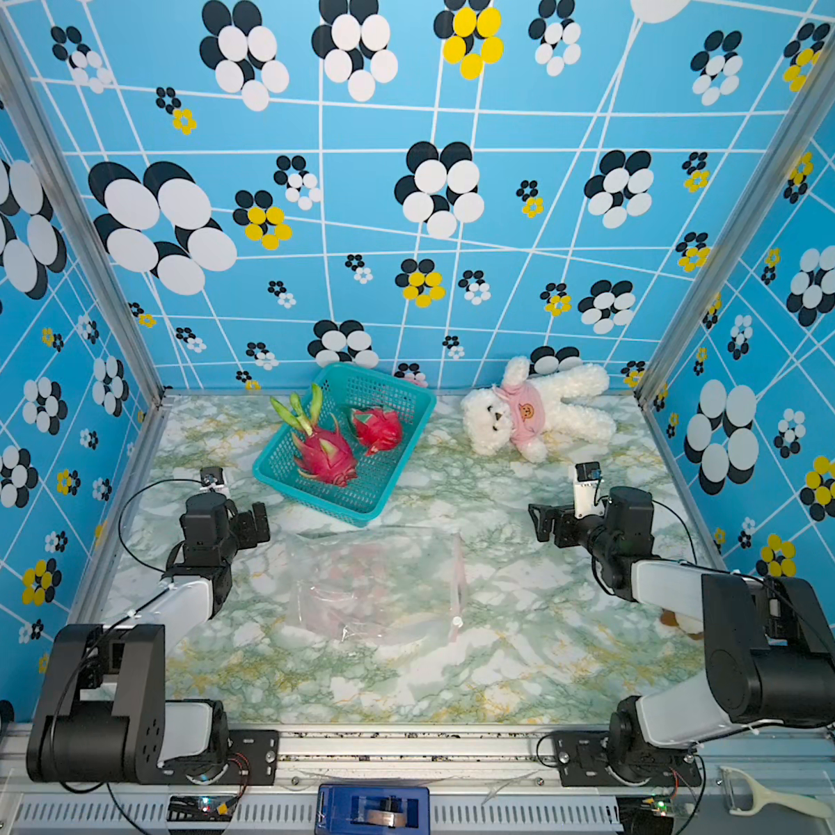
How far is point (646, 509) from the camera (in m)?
0.727
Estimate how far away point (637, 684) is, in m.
0.818
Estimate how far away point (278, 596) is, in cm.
91.4
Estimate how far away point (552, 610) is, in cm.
89.4
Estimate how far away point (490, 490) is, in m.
1.054
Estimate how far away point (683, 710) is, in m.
0.570
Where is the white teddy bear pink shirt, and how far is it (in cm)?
(527, 406), 107.8 cm
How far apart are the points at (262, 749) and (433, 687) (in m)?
0.276
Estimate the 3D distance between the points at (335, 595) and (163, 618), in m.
0.422
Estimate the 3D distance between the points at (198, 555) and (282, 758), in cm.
33.6
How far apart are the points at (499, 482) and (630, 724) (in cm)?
49.4
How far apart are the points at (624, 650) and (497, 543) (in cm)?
26.8
